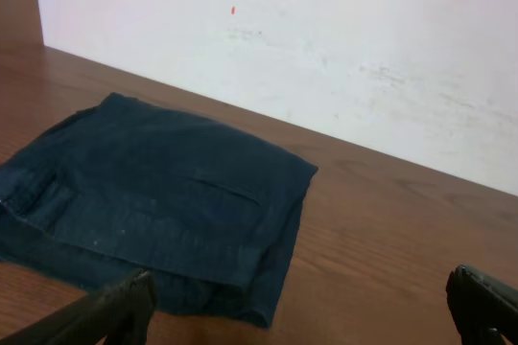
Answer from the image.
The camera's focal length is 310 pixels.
- the garment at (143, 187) forward separation from the gripper tips along the approach axis (metres): 0.176
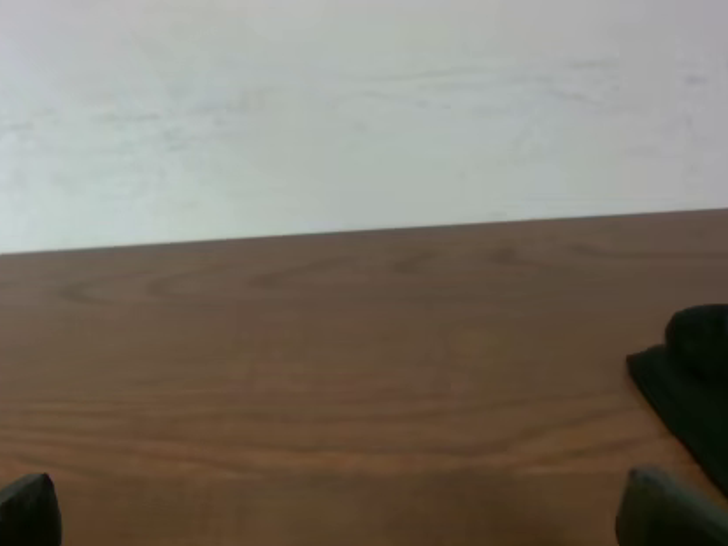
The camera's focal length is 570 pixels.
- the black garment at (707, 380) forward separation from the gripper tips along the approach axis (metres): 0.221
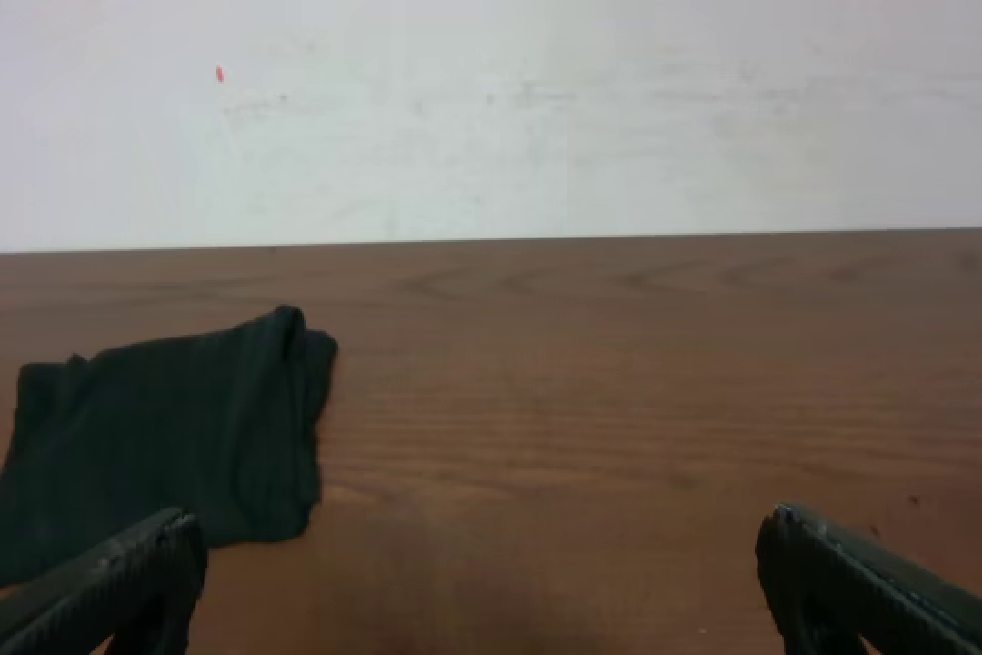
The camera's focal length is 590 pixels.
- the black garment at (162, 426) forward separation from the gripper tips along the approach axis (metres): 0.208
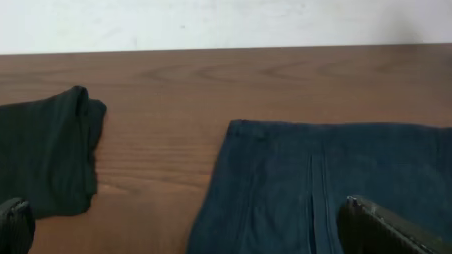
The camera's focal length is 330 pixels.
- the cloth at (428, 170) forward separation from the gripper tips along the approach axis (metres): 0.196
